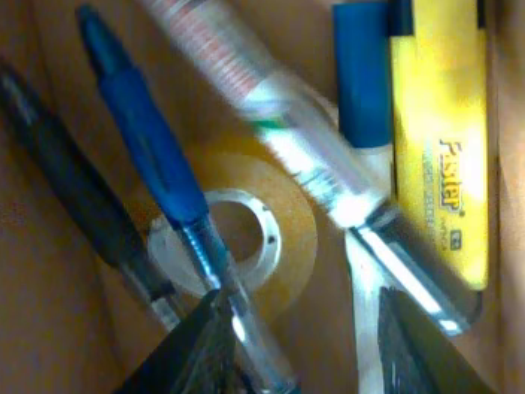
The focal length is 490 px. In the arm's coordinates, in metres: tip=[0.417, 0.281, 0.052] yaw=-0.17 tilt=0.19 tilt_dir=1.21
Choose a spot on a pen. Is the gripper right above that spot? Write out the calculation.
Pen: pixel (82, 191)
Spot straight below the gripper: (303, 218)
Gap right in the picture ≈ -0.056 m
Gap up in the picture ≈ 0.014 m
Picture right, in the arm's axes = (cos(yaw), sin(yaw)) = (cos(-0.17), sin(-0.17)) = (0.986, -0.169)
Picture up, in the arm's axes = (-sin(yaw), cos(yaw)) = (0.169, 0.986)
Move = gap right * picture right + gap up * picture up = -0.056 * (0.986, -0.169) + 0.014 * (0.169, 0.986) = (-0.053, 0.023) m
Target = tip + move = (0.417, 0.281) + (-0.053, 0.023) = (0.364, 0.304) m
Length of the move = sqrt((-0.053)^2 + 0.023^2) = 0.058 m
Lined up (within 0.02 m)? 0.058 >= 0.02, so no
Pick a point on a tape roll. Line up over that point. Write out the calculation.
Tape roll: pixel (242, 176)
Spot straight below the gripper: (303, 218)
Gap right in the picture ≈ -0.017 m
Gap up in the picture ≈ 0.013 m
Picture right, in the arm's axes = (cos(yaw), sin(yaw)) = (cos(-0.17), sin(-0.17)) = (0.986, -0.169)
Picture up, in the arm's axes = (-sin(yaw), cos(yaw)) = (0.169, 0.986)
Move = gap right * picture right + gap up * picture up = -0.017 * (0.986, -0.169) + 0.013 * (0.169, 0.986) = (-0.015, 0.016) m
Target = tip + move = (0.417, 0.281) + (-0.015, 0.016) = (0.402, 0.297) m
Length of the move = sqrt((-0.015)^2 + 0.016^2) = 0.022 m
Lined up before moving (within 0.02 m)? 0.022 >= 0.02, so no
